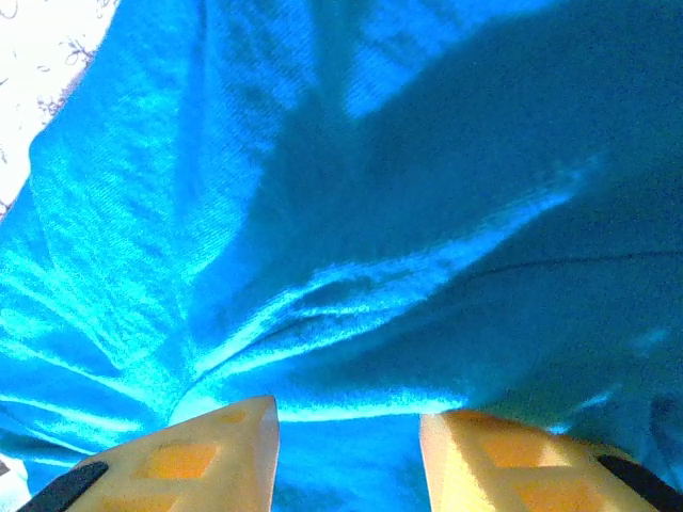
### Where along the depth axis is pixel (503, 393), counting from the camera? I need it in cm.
7.6 cm

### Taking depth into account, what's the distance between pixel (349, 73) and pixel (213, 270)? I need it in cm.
6.5 cm

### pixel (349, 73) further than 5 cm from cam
yes

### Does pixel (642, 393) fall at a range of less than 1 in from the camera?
no

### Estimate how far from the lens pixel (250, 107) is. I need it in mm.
86 mm

